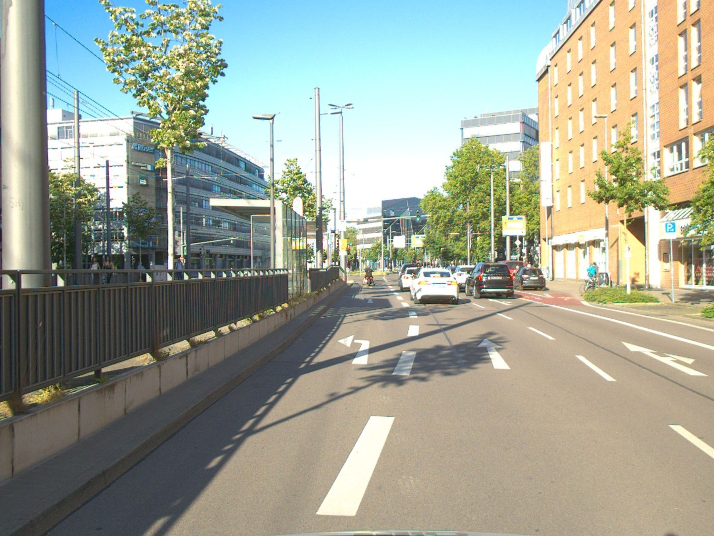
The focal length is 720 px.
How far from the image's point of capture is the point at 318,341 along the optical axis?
14.8 m

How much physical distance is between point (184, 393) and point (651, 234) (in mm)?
41608

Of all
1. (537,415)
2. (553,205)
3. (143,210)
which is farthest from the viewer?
(553,205)

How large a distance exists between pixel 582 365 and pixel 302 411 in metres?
5.64

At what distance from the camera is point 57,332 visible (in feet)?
18.8

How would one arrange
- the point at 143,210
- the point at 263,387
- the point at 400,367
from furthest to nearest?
the point at 143,210 > the point at 400,367 > the point at 263,387

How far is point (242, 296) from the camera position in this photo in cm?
1267

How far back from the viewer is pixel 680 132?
3938 cm

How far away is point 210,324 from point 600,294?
26.3 meters

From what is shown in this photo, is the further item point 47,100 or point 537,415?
point 537,415

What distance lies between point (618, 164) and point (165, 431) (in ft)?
96.2

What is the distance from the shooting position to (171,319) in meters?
8.65

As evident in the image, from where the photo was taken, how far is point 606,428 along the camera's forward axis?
702 centimetres

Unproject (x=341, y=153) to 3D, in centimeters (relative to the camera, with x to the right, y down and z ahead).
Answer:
(-128, -921, 6091)

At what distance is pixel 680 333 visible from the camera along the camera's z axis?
17.5 meters

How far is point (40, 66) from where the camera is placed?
5.91 meters

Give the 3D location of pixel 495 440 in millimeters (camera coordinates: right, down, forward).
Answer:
(1264, 1497, 6550)

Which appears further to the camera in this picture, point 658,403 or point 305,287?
point 305,287

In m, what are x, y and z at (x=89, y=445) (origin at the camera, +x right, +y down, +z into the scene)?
(-2.13, 1.34, 5.80)

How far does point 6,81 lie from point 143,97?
6437 mm

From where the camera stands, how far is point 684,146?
41809 mm

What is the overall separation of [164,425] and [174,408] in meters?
0.68

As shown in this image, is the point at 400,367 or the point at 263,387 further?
the point at 400,367
